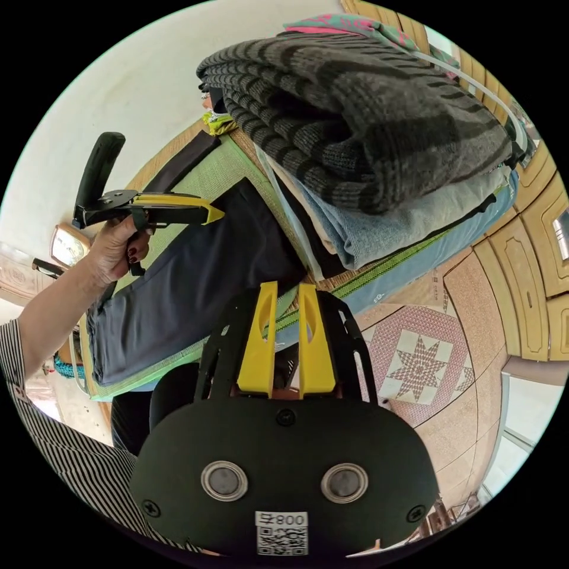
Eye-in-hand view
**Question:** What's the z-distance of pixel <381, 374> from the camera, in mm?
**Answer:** Roughly 708 millimeters.

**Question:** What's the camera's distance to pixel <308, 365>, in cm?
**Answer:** Pixel <308, 365> sits about 6.8 centimeters away.

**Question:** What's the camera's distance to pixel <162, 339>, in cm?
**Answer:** Depth: 26.6 centimeters.

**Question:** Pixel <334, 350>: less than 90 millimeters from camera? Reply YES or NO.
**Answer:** YES

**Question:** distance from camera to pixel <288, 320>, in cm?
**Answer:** That's 22.1 centimeters.

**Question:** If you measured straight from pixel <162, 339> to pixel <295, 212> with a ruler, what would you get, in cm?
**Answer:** The distance is about 33.4 centimeters.

